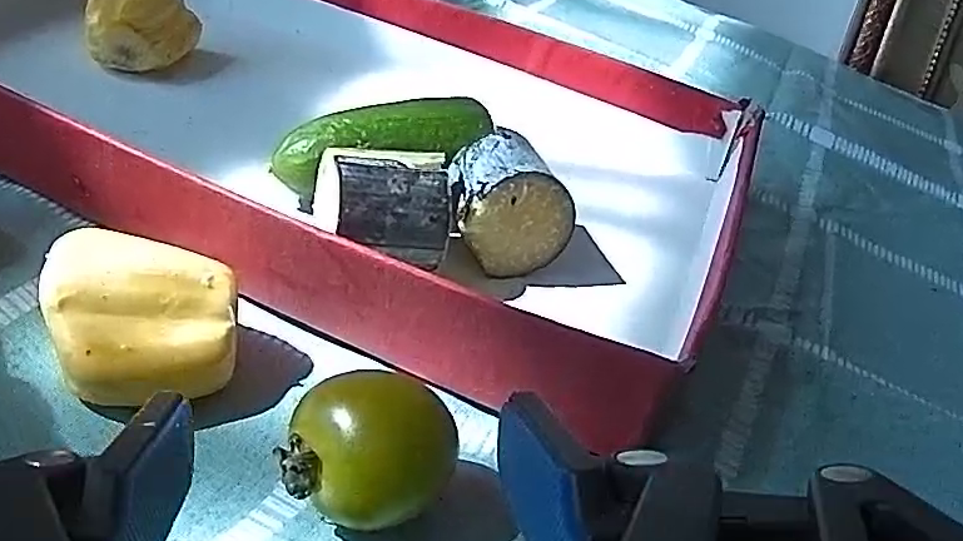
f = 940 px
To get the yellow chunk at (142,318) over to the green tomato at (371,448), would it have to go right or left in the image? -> right
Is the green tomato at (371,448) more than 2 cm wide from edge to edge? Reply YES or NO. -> YES
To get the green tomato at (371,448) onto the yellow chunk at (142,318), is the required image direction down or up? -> up
